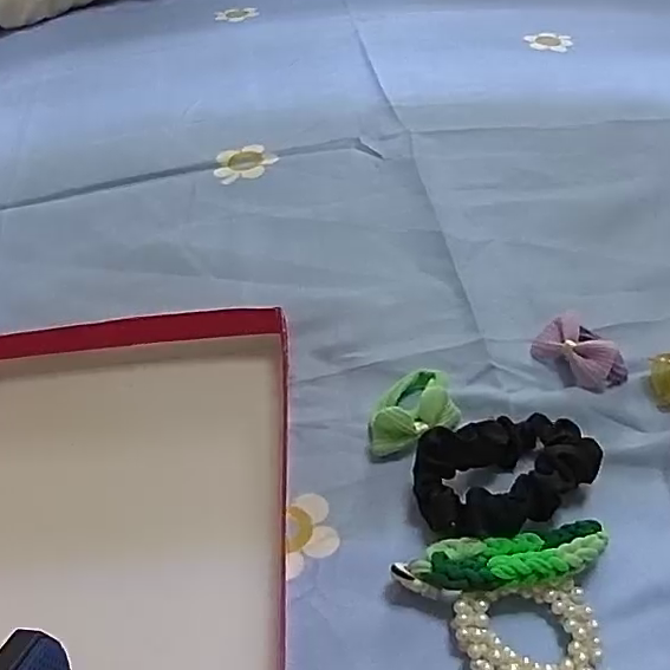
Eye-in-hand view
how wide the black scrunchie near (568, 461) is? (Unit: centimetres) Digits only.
8.1
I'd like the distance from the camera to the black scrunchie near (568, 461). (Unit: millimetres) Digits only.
309
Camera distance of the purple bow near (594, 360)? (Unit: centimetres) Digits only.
35.5
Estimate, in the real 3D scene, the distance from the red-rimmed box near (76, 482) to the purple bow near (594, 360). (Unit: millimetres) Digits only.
264
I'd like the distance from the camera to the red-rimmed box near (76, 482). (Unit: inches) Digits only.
13.2
